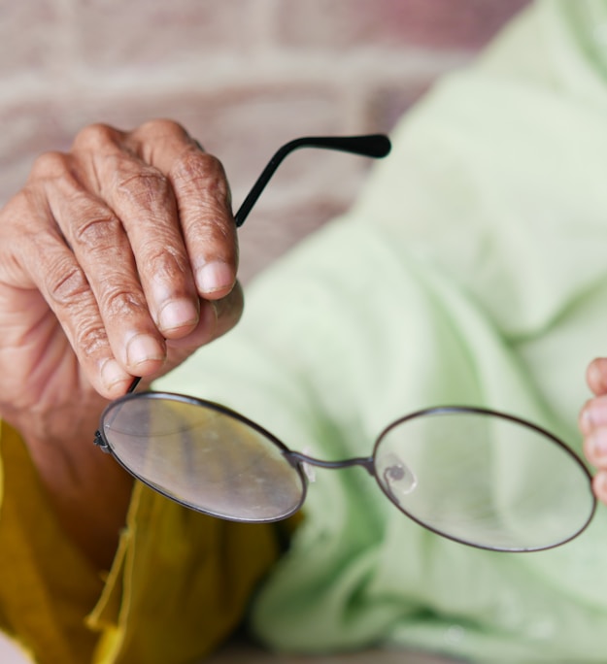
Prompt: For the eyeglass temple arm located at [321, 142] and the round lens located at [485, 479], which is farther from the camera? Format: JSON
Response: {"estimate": "round lens"}

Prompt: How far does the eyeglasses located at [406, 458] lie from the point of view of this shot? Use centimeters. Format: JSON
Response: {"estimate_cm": 29.8}

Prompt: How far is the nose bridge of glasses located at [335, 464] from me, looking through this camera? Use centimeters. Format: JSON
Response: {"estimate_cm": 27.8}

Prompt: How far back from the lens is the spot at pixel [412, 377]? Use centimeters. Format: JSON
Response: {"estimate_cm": 33.4}

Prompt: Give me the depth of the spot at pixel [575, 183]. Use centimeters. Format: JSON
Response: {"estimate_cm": 34.4}

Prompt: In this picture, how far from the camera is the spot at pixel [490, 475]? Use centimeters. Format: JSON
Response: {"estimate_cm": 32.0}

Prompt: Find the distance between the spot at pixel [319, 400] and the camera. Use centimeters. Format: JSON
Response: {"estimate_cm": 35.2}

